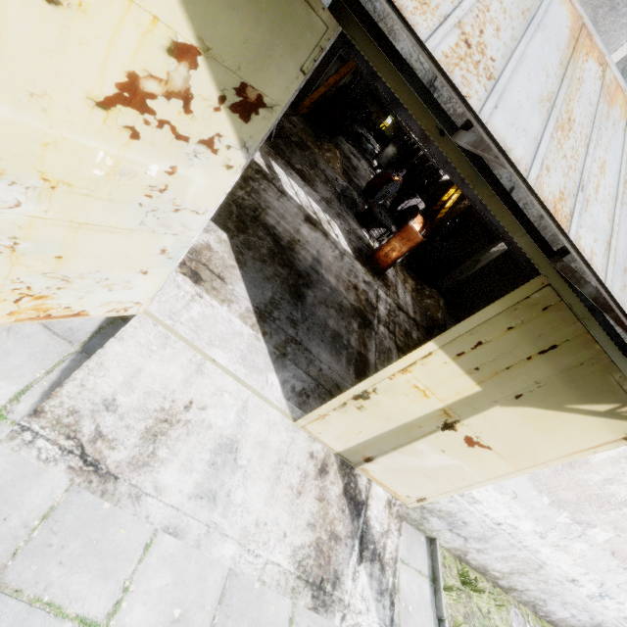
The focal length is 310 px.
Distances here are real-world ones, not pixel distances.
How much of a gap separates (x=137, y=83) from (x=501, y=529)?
784 centimetres

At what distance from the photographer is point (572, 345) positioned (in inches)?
134

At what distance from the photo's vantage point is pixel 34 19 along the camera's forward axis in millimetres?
1534

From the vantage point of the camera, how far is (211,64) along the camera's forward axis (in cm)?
210

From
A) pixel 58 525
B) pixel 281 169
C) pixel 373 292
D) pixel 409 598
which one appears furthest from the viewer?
pixel 281 169

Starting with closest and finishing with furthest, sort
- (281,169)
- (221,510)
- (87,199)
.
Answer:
(87,199)
(221,510)
(281,169)

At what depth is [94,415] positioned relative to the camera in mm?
3506

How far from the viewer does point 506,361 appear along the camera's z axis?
366cm

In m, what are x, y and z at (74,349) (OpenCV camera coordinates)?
(-2.95, 0.44, 3.87)

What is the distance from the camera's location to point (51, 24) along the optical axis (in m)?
1.58

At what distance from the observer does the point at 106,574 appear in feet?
9.71

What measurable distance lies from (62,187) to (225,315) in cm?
324

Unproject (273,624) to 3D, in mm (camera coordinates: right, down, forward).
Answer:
(-461, 3616, 3645)

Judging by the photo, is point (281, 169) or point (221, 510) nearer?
point (221, 510)

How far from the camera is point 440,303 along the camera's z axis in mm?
14070

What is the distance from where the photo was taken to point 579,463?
437 centimetres

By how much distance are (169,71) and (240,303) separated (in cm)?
406

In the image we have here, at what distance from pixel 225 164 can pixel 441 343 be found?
9.81ft

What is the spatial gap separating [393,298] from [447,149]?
9444mm

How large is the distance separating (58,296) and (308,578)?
4570 millimetres

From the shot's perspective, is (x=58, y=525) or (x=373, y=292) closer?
(x=58, y=525)

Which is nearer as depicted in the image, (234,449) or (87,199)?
(87,199)

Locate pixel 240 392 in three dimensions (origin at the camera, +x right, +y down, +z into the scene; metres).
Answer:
(-1.09, 1.18, 4.70)
